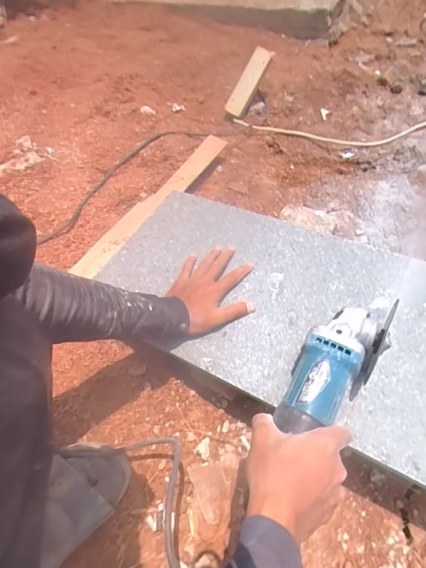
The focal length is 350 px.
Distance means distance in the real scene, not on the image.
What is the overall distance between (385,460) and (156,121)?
88.0 cm

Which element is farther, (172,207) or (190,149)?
(190,149)

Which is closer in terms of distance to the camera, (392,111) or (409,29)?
(392,111)

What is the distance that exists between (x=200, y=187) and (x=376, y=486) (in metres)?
0.632

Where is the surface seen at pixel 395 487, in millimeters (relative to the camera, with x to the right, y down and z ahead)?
(242, 270, 468)

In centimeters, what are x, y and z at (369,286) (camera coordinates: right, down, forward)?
(22.8, 0.4, 51.2)

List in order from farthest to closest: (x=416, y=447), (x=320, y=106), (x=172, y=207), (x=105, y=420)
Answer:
(x=320, y=106) > (x=172, y=207) > (x=105, y=420) > (x=416, y=447)

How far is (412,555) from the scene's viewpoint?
0.422 m

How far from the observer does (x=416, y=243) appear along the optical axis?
68.2 centimetres

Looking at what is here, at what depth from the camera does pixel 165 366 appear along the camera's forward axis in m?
0.555

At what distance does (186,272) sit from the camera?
1.841ft

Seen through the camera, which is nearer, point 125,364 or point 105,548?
point 105,548

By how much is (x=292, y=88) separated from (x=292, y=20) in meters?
0.282

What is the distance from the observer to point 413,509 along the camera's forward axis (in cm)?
44.9

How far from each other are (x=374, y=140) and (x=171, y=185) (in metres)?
0.604

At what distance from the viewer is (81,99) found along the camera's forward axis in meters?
0.942

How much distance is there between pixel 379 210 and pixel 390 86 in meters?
0.604

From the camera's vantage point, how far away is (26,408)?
157 mm

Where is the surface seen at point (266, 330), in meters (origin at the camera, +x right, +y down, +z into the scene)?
(0.075, 0.065, 0.493)

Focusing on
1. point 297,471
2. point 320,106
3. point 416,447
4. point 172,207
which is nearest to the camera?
point 297,471

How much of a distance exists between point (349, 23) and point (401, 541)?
155.0 cm

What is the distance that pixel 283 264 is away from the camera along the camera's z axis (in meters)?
0.555

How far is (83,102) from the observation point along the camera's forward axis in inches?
36.78
